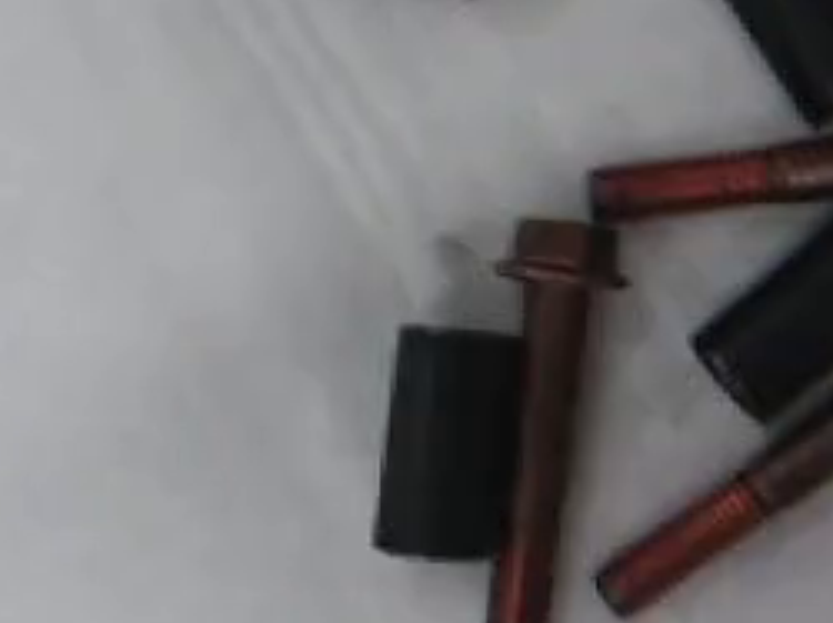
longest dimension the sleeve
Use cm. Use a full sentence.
The true length of the sleeve, not its pixel size, is 3.3 cm.
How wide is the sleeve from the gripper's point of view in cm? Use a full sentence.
From the image, the width of the sleeve is estimated at 1.9 cm.
